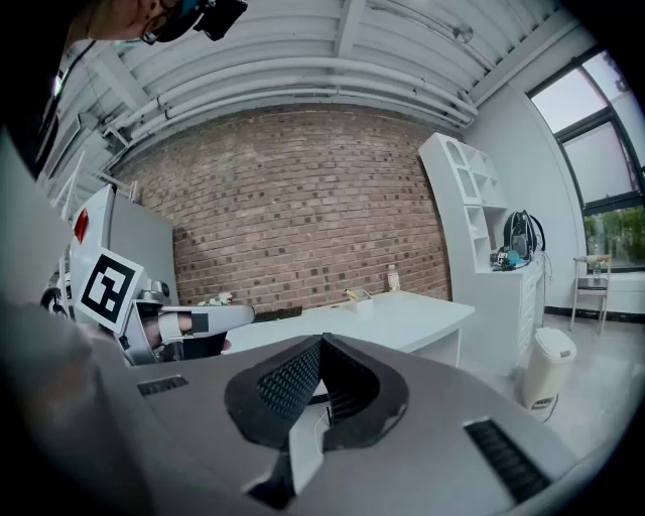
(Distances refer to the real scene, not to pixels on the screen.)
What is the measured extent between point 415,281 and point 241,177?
1.512 m

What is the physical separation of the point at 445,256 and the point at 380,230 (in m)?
0.689

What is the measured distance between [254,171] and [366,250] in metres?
0.977

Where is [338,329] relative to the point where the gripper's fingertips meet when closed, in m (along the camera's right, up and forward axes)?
(0.066, -0.234, 0.487)

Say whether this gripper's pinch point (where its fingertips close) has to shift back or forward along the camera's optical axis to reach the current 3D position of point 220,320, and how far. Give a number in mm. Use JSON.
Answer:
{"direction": "forward", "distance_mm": 31}

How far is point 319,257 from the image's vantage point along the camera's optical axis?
0.986 metres

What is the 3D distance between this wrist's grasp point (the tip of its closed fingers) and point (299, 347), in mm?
22

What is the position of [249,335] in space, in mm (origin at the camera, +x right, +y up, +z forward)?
(-354, -362, 642)

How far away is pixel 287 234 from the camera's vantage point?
967 millimetres

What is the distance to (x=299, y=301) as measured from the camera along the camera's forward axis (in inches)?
37.63

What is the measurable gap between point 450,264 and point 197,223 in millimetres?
1970

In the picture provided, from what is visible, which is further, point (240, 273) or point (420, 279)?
point (420, 279)

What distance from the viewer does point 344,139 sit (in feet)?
3.465

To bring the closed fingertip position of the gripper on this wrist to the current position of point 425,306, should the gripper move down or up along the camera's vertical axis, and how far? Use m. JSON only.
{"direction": "down", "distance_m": 0.162}

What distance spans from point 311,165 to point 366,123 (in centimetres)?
74.4

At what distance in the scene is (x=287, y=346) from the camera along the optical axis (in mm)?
86

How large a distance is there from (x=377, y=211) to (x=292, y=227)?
0.618m

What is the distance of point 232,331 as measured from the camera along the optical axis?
71.0 cm

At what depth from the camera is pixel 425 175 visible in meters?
1.144

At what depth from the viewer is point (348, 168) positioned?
1044 mm

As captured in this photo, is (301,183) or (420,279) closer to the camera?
(301,183)

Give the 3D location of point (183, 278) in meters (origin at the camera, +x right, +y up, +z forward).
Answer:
(-0.992, -0.137, 0.855)

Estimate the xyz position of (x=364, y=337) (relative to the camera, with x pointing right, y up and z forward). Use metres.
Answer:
(0.142, -0.272, 0.490)

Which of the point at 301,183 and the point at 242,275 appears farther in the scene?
the point at 301,183

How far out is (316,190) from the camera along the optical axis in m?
1.005
